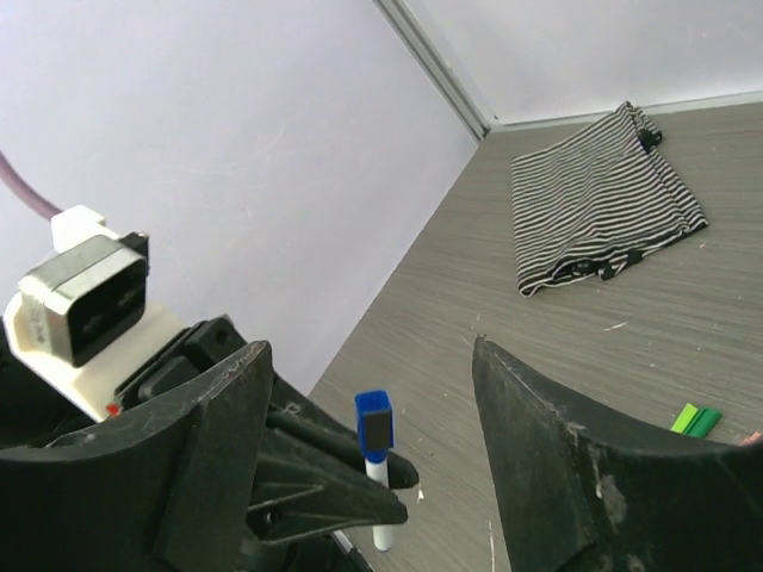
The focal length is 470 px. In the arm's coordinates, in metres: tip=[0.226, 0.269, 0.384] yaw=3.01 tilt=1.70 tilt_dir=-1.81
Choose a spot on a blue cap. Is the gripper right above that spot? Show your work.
Blue cap: at (372, 404)
Where the gripper would land: below the picture
Offset right in the picture: about -0.023 m
Offset up in the picture: about 0.007 m
Picture right, in the arm's axes = (cos(yaw), sin(yaw)) = (cos(3.01), sin(3.01)) = (-0.991, 0.131)
Picture up, in the arm's axes = (-sin(yaw), cos(yaw)) = (-0.131, -0.991)
Move = offset right * picture right + offset up * picture up = -0.023 * (-0.991, 0.131) + 0.007 * (-0.131, -0.991) = (0.022, -0.010) m
Goal = tip + move = (0.226, 0.269) + (0.022, -0.010) = (0.248, 0.259) m
Length of the move = sqrt(0.022^2 + (-0.010)^2) = 0.024 m
Lined up (within 0.02 m)? 0.024 >= 0.02, so no
